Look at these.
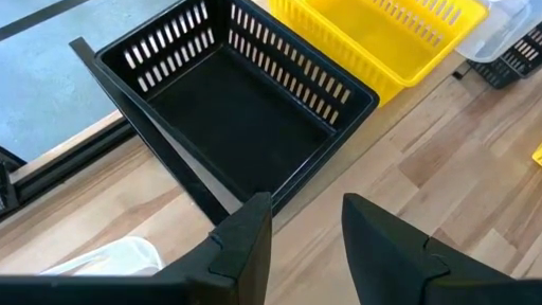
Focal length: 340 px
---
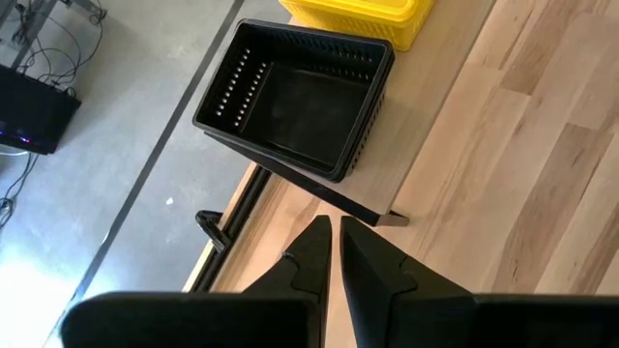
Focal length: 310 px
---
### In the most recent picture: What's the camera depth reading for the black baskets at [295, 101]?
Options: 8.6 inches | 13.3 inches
13.3 inches

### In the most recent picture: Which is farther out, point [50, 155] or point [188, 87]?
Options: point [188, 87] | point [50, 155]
point [50, 155]

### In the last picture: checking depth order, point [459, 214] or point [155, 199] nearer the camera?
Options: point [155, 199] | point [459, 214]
point [459, 214]

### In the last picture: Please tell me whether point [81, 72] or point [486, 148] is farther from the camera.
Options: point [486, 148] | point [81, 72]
point [81, 72]

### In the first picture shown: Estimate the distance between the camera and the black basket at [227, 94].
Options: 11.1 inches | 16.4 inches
11.1 inches

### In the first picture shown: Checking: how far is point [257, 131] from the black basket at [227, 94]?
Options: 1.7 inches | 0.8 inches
1.7 inches

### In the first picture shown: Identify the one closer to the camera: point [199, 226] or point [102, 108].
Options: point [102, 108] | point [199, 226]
point [199, 226]

